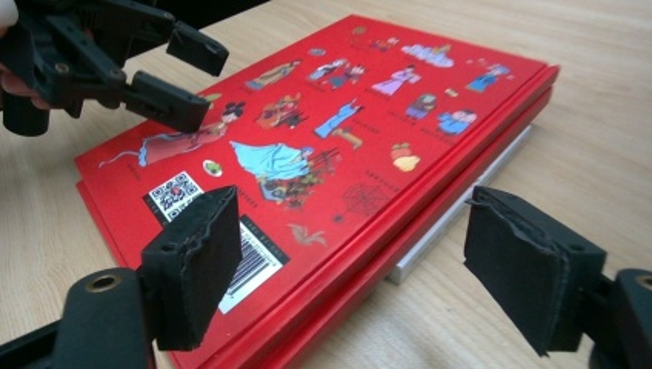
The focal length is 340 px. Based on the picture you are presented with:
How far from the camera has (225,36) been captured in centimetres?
37.6

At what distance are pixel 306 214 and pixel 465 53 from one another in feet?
0.526

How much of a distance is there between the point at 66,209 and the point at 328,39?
22.1 cm

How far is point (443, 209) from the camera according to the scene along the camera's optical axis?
0.160 m

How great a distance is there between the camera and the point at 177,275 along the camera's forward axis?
0.063 metres

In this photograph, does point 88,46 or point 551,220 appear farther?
point 88,46

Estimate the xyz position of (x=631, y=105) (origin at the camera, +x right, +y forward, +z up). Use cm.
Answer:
(20.7, 22.4, 5.4)

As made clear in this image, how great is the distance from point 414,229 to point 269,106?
11.7 centimetres

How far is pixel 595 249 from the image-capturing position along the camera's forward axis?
0.203ft

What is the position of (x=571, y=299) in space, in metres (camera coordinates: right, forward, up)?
(0.047, 0.063, -0.022)

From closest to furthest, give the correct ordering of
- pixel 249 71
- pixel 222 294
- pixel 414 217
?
1. pixel 222 294
2. pixel 414 217
3. pixel 249 71

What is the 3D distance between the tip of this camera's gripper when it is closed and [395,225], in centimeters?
3.6

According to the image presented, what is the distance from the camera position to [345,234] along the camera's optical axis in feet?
0.446

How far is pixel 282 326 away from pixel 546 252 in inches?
3.36

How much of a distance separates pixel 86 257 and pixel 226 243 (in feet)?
0.506

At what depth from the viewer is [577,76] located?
0.252 meters

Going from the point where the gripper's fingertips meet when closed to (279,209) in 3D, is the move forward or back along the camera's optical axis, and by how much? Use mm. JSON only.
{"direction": "forward", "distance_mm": 37}

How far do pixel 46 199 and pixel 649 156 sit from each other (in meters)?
0.381

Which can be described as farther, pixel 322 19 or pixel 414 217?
pixel 322 19

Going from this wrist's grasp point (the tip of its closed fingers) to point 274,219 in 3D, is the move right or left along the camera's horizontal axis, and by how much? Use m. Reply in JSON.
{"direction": "left", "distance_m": 0.031}

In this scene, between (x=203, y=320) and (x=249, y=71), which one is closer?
(x=203, y=320)

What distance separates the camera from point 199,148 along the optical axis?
0.621ft

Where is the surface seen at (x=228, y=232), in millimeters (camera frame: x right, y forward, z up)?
(-25, 85, -12)

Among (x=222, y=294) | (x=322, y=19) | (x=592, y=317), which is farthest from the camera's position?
(x=322, y=19)

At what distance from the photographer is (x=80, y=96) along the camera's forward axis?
159 mm

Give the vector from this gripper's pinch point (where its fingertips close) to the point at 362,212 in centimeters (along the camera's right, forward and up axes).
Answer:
(0.7, 3.0, -0.5)

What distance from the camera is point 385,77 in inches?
8.33
